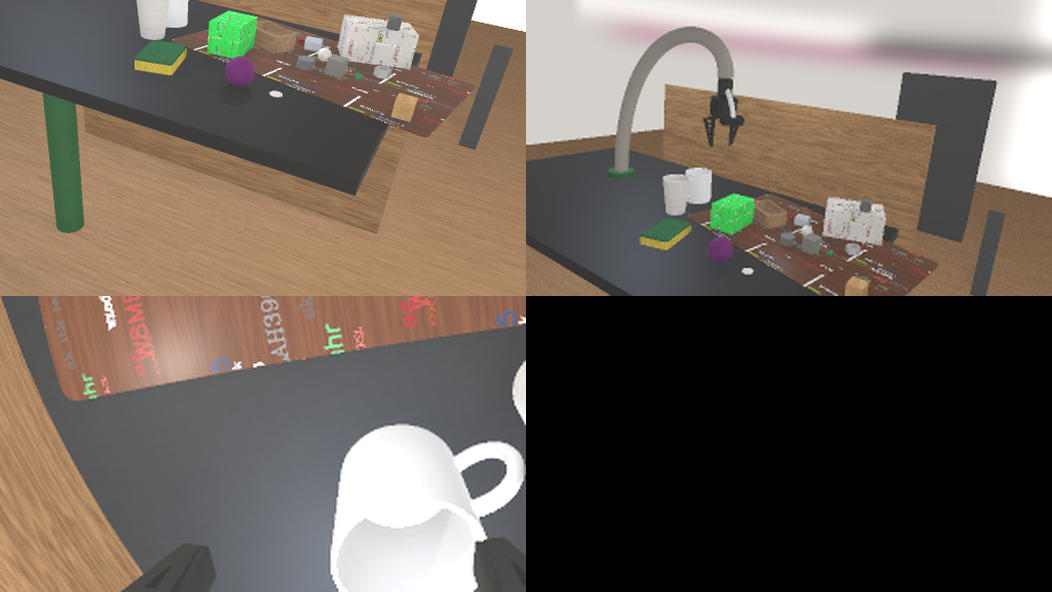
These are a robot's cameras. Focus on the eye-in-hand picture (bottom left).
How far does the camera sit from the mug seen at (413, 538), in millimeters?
289
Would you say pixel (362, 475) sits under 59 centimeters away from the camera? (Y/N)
Y
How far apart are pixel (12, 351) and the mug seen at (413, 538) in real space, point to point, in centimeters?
64.7
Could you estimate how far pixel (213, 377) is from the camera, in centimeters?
29.6
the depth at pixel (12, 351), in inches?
24.9
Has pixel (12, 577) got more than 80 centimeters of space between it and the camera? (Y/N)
N
